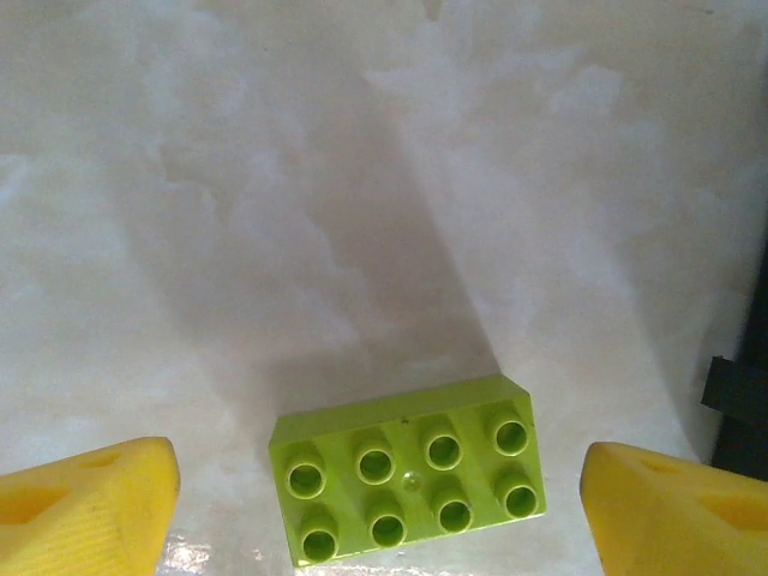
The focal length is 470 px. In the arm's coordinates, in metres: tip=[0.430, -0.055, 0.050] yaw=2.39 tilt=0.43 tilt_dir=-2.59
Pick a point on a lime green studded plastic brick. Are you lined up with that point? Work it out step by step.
Lime green studded plastic brick: at (433, 462)
Spot straight below the gripper: (371, 436)
Error right in the image ~ 0.013 m
Error up in the image ~ -0.005 m
Image right, in the arm's axes = (cos(yaw), sin(yaw)) = (cos(2.39), sin(2.39)) = (-0.731, 0.683)
Image up, in the arm's axes = (-sin(yaw), cos(yaw)) = (-0.683, -0.731)
Move = error right * image right + error up * image up = 0.013 * (-0.731, 0.683) + (-0.005) * (-0.683, -0.731) = (-0.006, 0.013) m
Target = tip + move = (0.430, -0.055) + (-0.006, 0.013) = (0.424, -0.042) m
Distance to move = sqrt((-0.006)**2 + 0.013**2) = 0.014 m
Lined up (within 0.02 m)? 0.014 < 0.02, so yes
